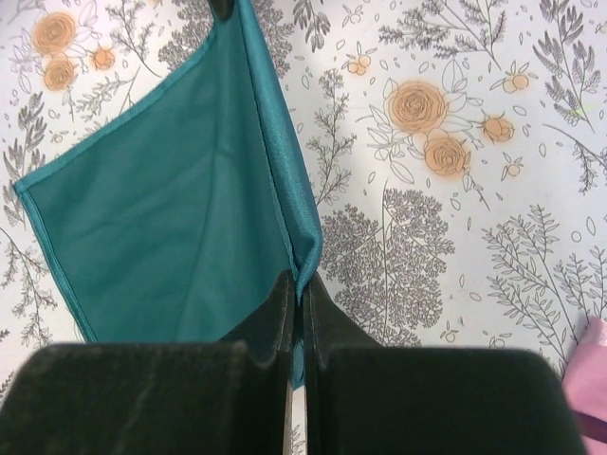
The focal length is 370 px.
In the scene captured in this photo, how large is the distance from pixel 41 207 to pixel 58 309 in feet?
0.26

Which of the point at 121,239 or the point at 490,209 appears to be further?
the point at 121,239

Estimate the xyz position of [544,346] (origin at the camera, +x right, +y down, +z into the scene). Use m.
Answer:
(0.143, 0.068, 0.219)

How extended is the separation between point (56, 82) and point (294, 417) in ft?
1.09

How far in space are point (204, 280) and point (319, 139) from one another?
0.12 m

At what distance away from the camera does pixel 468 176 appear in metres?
0.24

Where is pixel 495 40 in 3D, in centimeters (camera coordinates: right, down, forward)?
(13.5, -13.5, 25.9)

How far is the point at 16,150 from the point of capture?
29.2 cm

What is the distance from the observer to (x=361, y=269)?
0.24 m

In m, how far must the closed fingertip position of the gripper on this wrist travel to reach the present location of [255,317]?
0.06

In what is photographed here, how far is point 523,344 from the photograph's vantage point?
0.22 metres

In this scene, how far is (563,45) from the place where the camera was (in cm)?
25.2

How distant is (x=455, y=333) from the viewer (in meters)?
0.23

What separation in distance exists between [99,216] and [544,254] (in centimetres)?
29.9

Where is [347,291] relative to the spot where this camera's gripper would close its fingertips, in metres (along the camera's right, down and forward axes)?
(0.029, 0.019, 0.090)

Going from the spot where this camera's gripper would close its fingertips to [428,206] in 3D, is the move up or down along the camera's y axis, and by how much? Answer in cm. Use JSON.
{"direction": "up", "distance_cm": 3.6}

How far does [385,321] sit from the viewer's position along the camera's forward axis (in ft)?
0.76

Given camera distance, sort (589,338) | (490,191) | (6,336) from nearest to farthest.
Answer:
1. (589,338)
2. (490,191)
3. (6,336)

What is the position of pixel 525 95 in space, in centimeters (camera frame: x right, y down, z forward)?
(15.0, -9.2, 24.9)

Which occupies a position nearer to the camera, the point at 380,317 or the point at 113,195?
the point at 380,317

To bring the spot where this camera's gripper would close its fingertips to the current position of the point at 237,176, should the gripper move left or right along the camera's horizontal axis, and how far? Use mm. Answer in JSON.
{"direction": "left", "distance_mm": 42}

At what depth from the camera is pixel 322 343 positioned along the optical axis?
77 millimetres

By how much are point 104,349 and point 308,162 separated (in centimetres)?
23.4

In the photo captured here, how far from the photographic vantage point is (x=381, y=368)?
0.106 ft

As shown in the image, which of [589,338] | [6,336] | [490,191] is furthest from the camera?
[6,336]

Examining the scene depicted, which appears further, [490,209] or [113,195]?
[113,195]

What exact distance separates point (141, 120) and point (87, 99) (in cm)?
5.5
